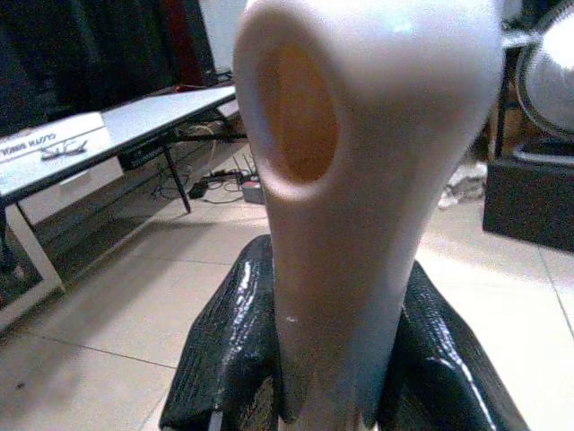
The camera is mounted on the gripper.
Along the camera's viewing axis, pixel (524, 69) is 112.0 centimeters out.
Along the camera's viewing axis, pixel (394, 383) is 6.3 centimeters out.
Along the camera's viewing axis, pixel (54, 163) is 88.3 centimeters out.
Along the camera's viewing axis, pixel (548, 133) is 112.0 centimeters out.
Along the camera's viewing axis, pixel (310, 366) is 5.8 centimeters out.
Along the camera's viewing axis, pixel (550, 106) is 109.0 centimeters out.
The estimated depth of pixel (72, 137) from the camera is 109.2 centimeters.
